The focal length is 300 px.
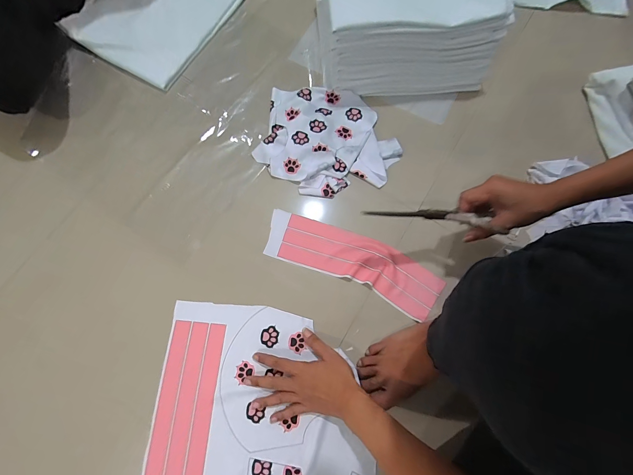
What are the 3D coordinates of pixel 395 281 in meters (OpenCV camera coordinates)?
(0.155, 0.087, 0.581)

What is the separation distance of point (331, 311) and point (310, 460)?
247 millimetres

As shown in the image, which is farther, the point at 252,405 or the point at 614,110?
the point at 614,110

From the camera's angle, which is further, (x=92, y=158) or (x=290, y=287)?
(x=92, y=158)

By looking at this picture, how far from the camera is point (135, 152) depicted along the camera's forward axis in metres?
0.67

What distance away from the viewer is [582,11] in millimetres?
787

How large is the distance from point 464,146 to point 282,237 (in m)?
0.47

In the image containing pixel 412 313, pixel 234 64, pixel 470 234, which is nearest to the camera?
pixel 470 234

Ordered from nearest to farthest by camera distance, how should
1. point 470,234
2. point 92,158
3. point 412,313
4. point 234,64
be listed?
1. point 470,234
2. point 412,313
3. point 92,158
4. point 234,64

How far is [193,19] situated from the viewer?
2.356ft

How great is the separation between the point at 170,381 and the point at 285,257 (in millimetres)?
309

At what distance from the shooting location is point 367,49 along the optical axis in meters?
0.60

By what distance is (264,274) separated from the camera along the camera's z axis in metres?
0.58

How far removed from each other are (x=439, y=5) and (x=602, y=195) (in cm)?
62.1

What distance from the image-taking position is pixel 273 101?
679 millimetres

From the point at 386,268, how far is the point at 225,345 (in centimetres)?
33.9

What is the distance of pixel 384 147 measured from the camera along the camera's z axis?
65.4 centimetres

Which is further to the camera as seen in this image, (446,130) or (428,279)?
(446,130)

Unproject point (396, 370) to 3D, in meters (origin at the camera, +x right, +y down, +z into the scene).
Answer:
(0.135, 0.224, 0.500)

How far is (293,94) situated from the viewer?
0.67 meters

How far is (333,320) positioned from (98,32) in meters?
0.83

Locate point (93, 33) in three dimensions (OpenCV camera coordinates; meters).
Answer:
(-0.510, -0.466, 0.676)

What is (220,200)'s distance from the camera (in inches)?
24.76
